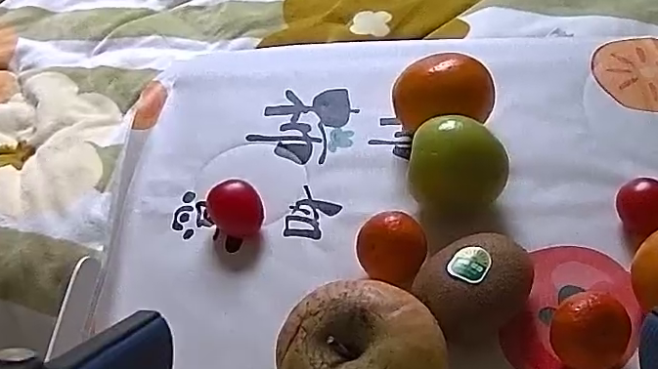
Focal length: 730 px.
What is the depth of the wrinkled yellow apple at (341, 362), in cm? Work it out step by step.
Real size ≈ 7.2 cm
Edges: (276, 362), (447, 362)
Size in the image = 447 − 276 = 171 px
Depth = focal length × real size ÷ size in the image = 730 × 7.2 ÷ 171 = 30.7 cm
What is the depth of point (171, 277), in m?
0.39
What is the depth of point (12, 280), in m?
0.64
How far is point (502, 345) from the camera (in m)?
0.35
